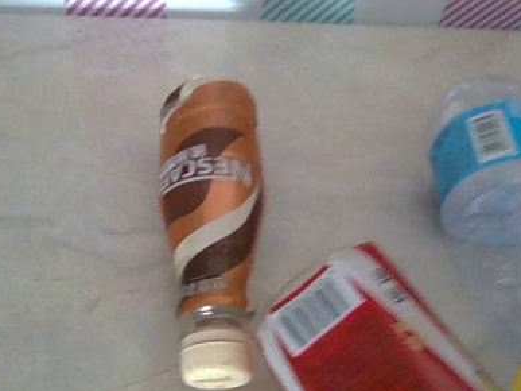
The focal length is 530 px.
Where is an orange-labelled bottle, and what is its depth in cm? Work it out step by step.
Pixel: (212, 186)
Edges: (211, 80), (211, 388)
Span in the image = 388 − 80 = 308 px
Actual span ≈ 16.1 cm
Distance from the camera = focal length × actual span ÷ span in the image = 530 × 16.1 ÷ 308 = 27.7 cm
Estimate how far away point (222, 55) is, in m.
0.43
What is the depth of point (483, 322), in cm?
27.9
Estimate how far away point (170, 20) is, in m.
0.46
